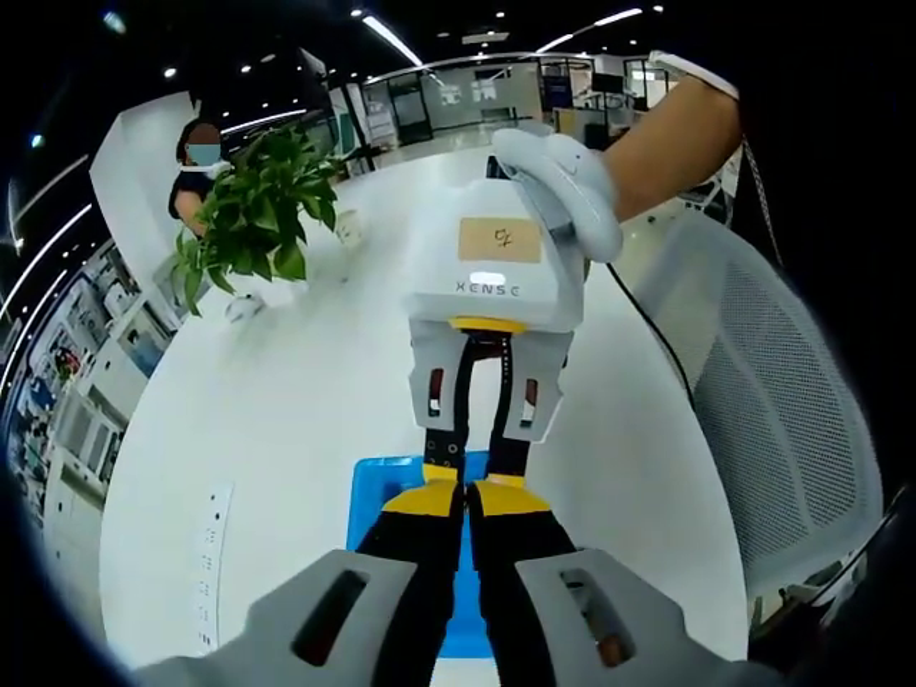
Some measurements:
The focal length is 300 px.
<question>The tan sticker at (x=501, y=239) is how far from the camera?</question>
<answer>Roughly 9.2 cm from the viewpoint.</answer>
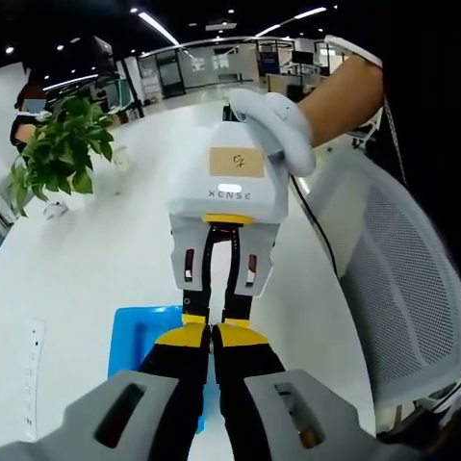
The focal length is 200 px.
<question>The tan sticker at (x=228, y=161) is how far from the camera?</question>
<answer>Roughly 9.2 cm from the viewpoint.</answer>
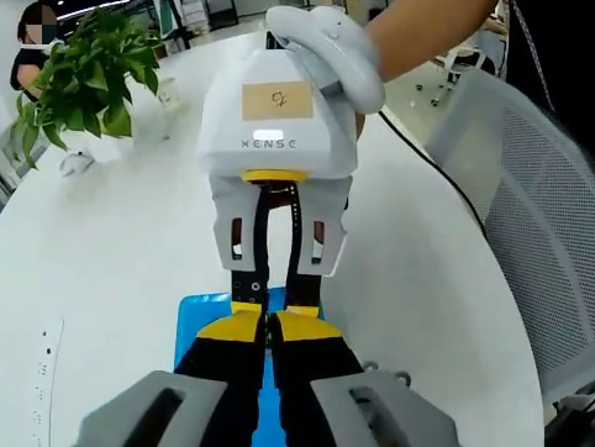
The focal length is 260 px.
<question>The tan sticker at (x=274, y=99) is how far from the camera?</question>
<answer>Roughly 8.9 cm from the viewpoint.</answer>
